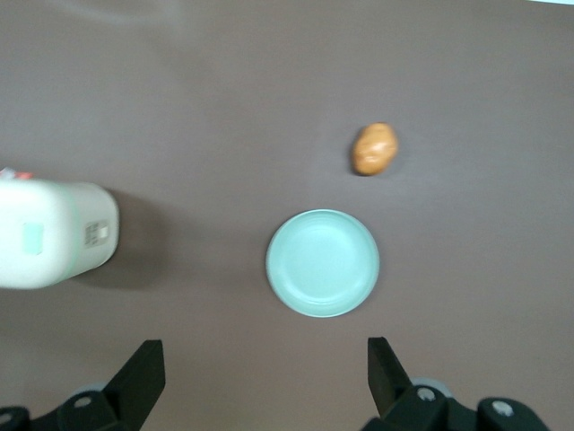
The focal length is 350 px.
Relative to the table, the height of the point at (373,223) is 0 mm.
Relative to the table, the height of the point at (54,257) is 176 mm.
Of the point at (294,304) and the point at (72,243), the point at (294,304) is lower.
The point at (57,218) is 179 mm above the table.
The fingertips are 495 mm off the table.
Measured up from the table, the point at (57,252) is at 175 mm.
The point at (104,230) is 69 mm above the table.
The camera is 645 mm above the table.
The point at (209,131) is 0 mm above the table.
